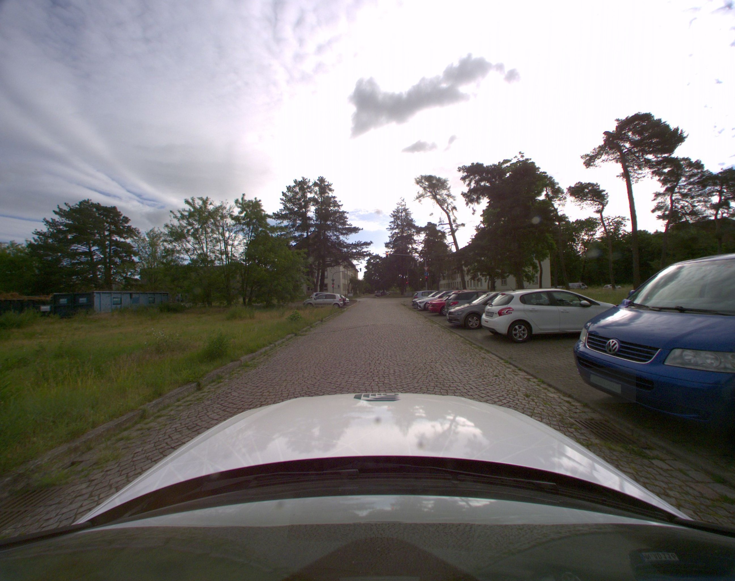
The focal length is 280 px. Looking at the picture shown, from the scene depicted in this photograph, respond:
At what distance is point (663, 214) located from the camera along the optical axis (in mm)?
48179

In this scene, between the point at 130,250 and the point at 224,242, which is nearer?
the point at 224,242

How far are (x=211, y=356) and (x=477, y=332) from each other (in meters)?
8.13

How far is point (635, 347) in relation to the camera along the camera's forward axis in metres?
3.08

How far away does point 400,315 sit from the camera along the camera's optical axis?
17.7m

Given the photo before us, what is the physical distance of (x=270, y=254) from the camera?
22333 mm

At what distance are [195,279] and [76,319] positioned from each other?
29.8ft

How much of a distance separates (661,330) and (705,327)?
1.00 ft

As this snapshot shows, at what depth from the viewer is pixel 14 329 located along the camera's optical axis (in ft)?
39.8

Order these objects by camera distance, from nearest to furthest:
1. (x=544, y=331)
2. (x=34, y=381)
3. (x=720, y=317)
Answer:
(x=720, y=317) < (x=34, y=381) < (x=544, y=331)

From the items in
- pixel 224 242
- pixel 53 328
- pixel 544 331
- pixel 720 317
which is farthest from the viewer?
pixel 224 242

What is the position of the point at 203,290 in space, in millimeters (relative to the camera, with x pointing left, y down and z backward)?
(13337, 151, -21686)

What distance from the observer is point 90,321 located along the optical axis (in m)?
14.8

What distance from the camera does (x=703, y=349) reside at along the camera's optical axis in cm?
255

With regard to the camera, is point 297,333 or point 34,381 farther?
point 297,333

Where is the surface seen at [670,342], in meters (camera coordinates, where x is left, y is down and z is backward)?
(-2.98, 0.53, -2.75)

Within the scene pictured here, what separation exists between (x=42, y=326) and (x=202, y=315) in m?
7.25

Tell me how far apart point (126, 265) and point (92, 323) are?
4040 centimetres

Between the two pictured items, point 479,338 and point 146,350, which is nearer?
point 146,350

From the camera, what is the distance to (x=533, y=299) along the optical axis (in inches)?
310

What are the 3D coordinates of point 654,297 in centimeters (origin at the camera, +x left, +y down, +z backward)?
(-387, 12, -377)

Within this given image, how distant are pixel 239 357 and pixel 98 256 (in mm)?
61716

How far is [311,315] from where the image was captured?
15225 mm
